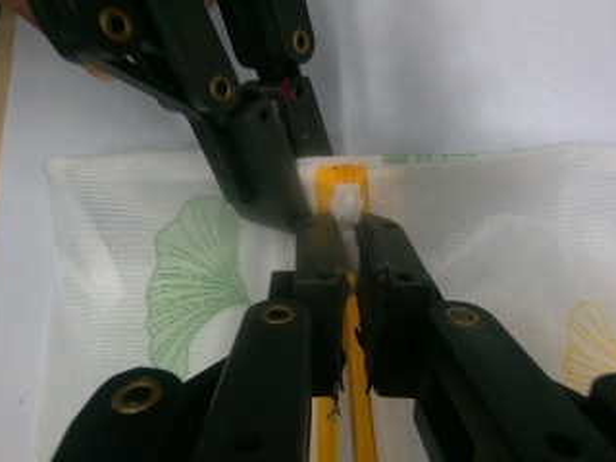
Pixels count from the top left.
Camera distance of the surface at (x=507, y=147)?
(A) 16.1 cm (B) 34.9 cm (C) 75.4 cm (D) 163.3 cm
(A) 16.1 cm
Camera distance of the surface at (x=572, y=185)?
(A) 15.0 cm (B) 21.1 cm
(A) 15.0 cm
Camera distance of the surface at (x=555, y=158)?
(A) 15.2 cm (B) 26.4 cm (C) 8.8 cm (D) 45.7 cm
(A) 15.2 cm
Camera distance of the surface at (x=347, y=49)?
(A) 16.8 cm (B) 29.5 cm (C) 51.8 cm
(A) 16.8 cm
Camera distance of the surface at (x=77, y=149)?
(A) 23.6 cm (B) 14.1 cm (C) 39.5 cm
(B) 14.1 cm
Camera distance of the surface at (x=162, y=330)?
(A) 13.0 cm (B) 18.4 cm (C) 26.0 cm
(A) 13.0 cm
